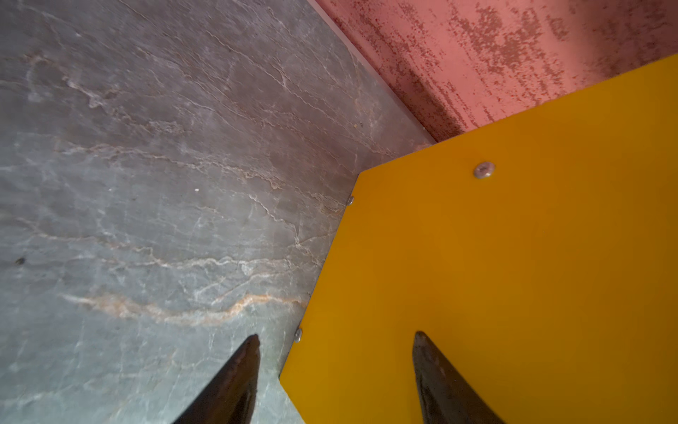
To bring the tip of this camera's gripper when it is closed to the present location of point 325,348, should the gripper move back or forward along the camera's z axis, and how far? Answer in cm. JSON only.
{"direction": "forward", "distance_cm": 7.3}

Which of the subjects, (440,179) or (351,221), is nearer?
(440,179)

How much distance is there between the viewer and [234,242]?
0.631 ft

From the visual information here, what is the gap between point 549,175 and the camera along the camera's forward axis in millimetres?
106

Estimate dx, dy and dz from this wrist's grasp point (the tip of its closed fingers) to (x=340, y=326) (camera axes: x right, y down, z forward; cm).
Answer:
(0.4, 2.5, 7.2)

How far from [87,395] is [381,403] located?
173 millimetres

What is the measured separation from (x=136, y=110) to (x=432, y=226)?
0.697 feet

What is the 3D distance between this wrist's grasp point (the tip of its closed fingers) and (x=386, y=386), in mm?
48

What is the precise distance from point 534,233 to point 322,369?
0.14m

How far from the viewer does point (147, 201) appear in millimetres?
165

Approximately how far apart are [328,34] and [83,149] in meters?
0.24

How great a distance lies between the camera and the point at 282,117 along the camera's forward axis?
0.735 ft

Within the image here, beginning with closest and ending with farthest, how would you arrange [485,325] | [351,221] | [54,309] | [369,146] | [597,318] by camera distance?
[597,318]
[485,325]
[54,309]
[351,221]
[369,146]

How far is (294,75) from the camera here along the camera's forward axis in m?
0.23

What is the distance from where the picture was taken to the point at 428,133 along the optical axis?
347 millimetres

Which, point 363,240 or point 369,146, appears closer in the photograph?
point 363,240

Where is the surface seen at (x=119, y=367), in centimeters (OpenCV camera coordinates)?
(-13.8, 9.3, 15.1)

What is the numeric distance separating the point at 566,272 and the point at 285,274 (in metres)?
0.18

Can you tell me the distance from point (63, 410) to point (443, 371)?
20.9cm

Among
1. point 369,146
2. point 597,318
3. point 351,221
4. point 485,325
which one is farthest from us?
point 369,146

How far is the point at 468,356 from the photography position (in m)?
0.10

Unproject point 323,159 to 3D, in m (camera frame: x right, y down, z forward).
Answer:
(-0.013, -0.048, 0.244)

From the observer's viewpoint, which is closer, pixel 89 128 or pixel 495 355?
pixel 495 355

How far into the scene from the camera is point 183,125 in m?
0.18

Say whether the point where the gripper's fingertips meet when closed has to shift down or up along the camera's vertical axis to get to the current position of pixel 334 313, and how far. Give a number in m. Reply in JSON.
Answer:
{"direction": "down", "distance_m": 0.021}

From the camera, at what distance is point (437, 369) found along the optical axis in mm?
74

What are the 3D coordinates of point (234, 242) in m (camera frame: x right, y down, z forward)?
(-0.083, 0.024, 0.192)
